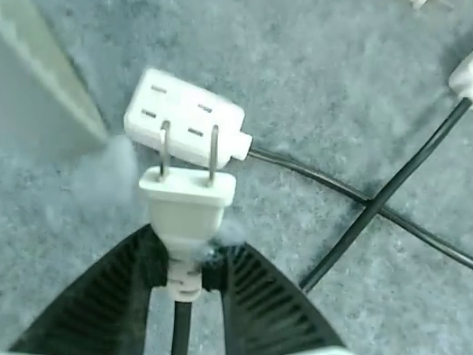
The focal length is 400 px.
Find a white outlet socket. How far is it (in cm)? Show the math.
Location: (184, 118)
Opposite edges: (131, 98), (248, 149)
Apparent size = √((248 - 131)² + (149 - 98)²) = 128 px
Physical size ≈ 5.6 cm
Depth = focal length · physical size / apparent size = 400 · 5.6 / 128 = 17.5 cm
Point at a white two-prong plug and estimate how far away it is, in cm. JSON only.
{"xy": [186, 201], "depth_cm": 9.8}
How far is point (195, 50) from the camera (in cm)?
20.3
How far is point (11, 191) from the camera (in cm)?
17.4
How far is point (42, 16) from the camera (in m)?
0.197
